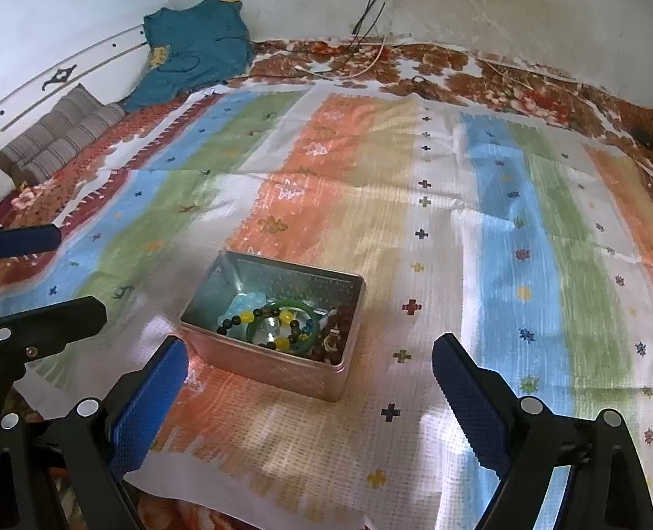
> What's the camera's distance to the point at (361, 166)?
Around 19.3 inches
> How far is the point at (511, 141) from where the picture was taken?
Around 21.6 inches
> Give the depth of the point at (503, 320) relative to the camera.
Around 12.0 inches
